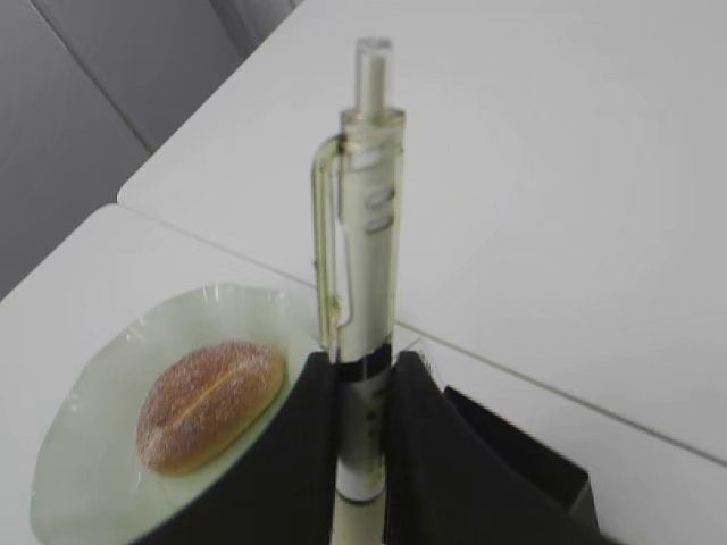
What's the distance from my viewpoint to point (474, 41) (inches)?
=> Around 25.3 inches.
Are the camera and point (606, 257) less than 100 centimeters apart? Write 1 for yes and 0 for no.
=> 1
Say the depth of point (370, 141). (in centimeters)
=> Around 8.8 centimeters.
